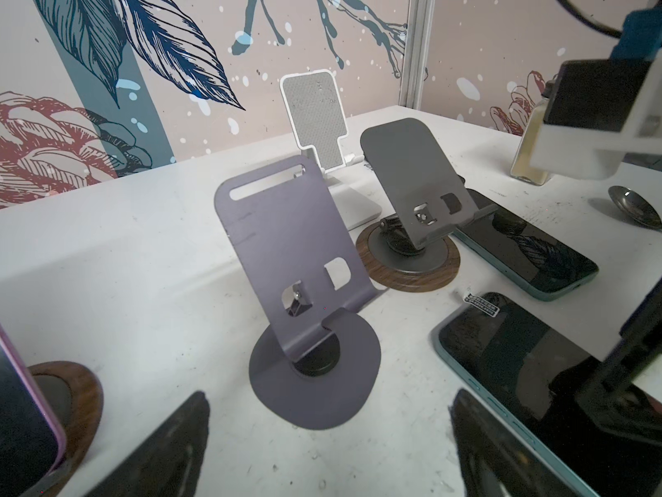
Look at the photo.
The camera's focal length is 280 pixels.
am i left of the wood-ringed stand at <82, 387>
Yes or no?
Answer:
no
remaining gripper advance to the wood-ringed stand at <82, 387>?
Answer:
5.1 centimetres
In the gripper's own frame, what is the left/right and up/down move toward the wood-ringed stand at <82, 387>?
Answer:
left: 14.8 centimetres, down: 6.0 centimetres
